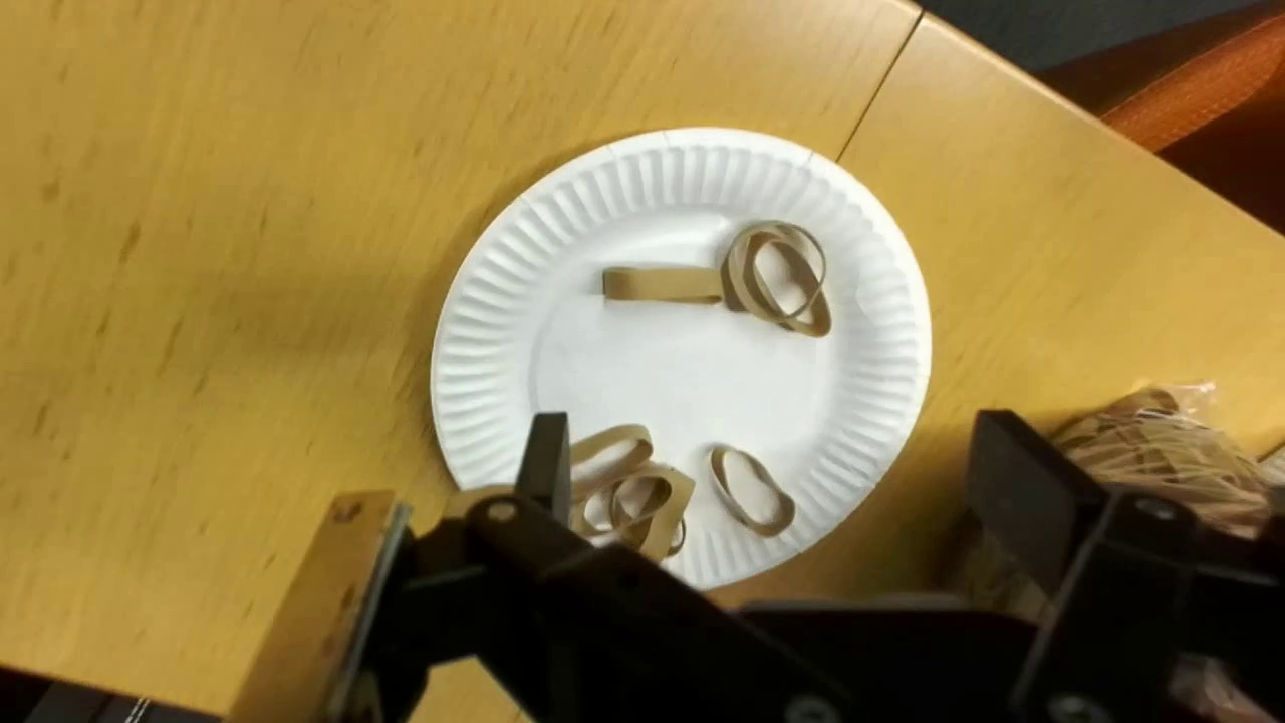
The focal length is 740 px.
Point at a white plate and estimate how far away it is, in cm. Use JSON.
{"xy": [698, 373], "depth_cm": 34.0}
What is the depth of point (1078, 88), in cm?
49.0
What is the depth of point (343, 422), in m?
0.329
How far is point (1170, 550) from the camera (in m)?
0.097
